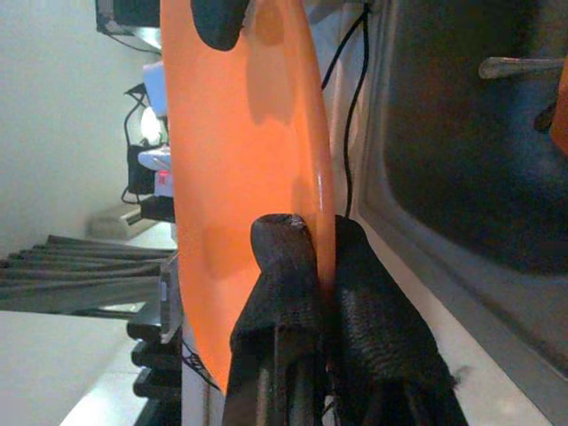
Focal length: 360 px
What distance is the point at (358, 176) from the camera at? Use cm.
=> 47.0
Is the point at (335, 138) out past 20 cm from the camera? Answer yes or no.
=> yes
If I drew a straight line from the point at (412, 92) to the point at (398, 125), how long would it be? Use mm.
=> 39
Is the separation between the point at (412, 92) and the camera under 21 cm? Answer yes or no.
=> no
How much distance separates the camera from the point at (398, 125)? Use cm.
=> 39.1
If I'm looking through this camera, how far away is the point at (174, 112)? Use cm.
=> 25.2
